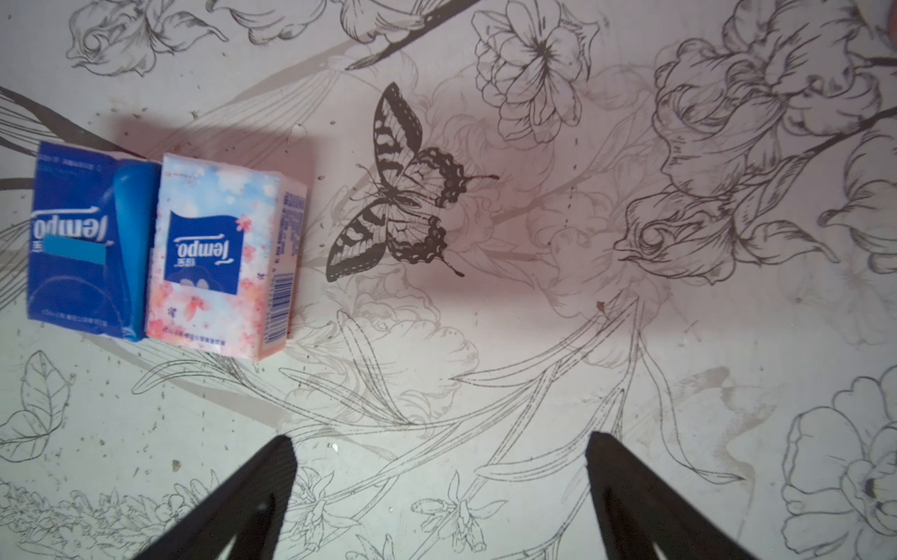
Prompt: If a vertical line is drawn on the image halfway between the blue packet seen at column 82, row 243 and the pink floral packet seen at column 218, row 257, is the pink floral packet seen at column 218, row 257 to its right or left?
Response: right

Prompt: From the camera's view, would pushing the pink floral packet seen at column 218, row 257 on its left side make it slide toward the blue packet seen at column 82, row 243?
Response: no

